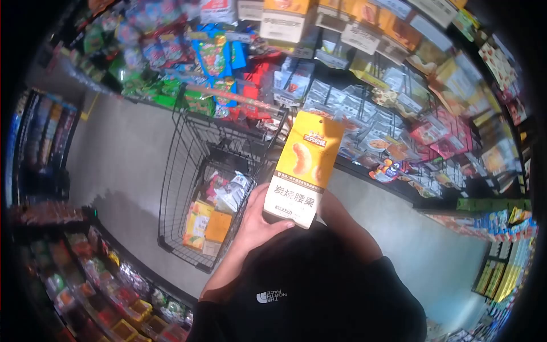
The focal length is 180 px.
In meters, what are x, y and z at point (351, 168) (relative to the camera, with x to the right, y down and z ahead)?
(0.622, -0.102, 1.322)

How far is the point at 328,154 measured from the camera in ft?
1.169

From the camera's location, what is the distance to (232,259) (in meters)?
0.350

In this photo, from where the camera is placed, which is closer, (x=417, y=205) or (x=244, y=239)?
(x=244, y=239)

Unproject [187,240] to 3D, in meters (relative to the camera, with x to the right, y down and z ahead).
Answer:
(-0.449, 0.308, 0.797)

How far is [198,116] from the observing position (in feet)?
4.225

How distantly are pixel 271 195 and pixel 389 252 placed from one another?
65.98 inches

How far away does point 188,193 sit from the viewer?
908mm

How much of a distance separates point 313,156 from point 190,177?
76.1cm

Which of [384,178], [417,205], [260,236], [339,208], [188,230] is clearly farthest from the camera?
[417,205]

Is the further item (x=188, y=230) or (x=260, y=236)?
(x=188, y=230)

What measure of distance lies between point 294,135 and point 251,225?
0.211m

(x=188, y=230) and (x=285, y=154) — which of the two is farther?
(x=188, y=230)

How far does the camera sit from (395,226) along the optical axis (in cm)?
132.2

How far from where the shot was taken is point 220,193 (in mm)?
887

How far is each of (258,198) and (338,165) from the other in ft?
3.827

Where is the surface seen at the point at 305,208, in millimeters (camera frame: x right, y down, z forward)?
(65, 55, 356)

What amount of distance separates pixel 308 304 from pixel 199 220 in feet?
2.256

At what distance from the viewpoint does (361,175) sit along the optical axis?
130.4 centimetres

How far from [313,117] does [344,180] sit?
1208 mm

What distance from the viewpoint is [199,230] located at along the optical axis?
2.667ft

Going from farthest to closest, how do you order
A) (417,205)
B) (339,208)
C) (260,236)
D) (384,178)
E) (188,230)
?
(417,205) → (384,178) → (188,230) → (339,208) → (260,236)

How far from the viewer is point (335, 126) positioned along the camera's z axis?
34.5 centimetres
